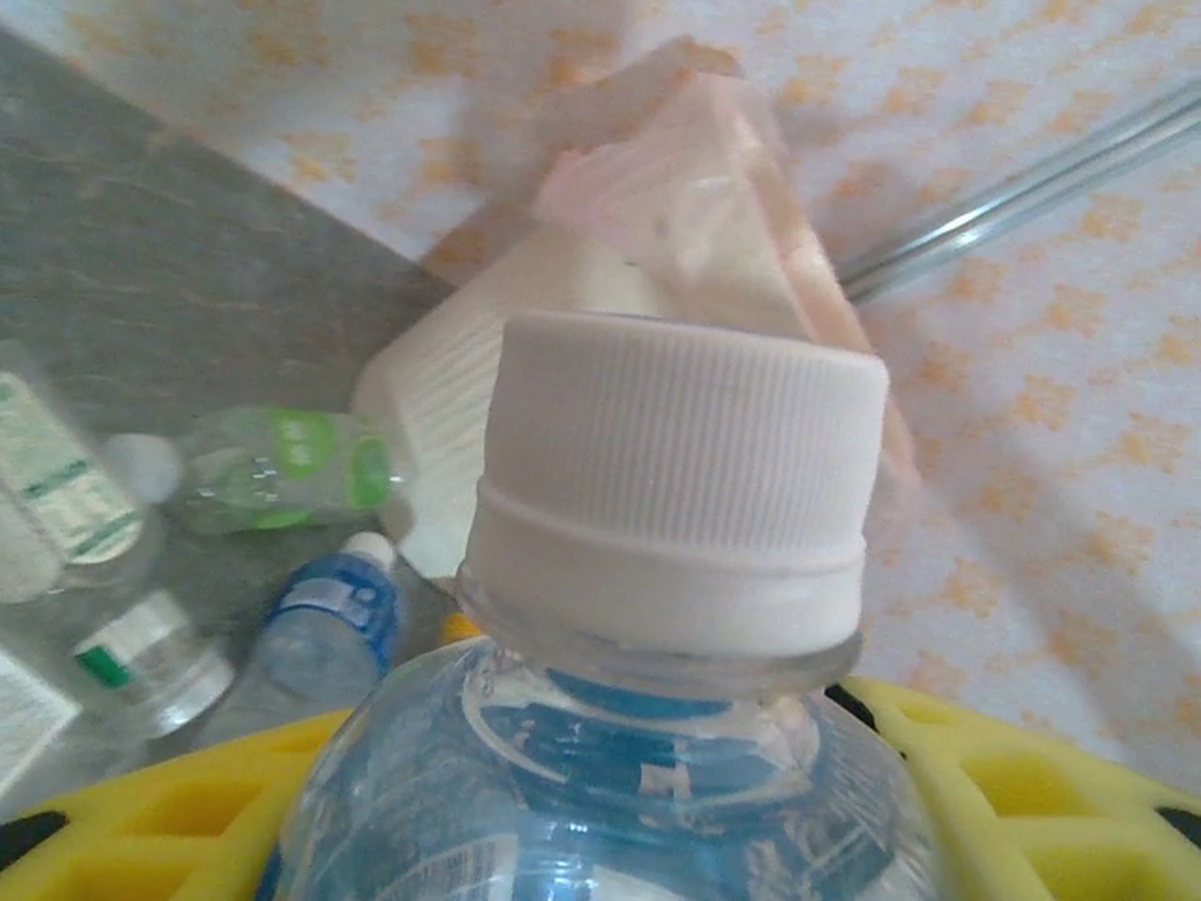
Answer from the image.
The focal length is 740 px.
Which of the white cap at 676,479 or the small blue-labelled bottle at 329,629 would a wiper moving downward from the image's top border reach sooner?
the white cap
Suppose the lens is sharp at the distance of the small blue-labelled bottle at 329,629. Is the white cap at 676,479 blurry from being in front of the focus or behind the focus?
in front of the focus
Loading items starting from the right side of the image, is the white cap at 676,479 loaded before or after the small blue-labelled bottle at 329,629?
before
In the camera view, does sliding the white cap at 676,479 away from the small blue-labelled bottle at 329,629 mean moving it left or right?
right
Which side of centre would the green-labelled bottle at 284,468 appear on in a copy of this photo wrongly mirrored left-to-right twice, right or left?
left
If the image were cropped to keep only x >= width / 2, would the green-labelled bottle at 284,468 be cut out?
yes
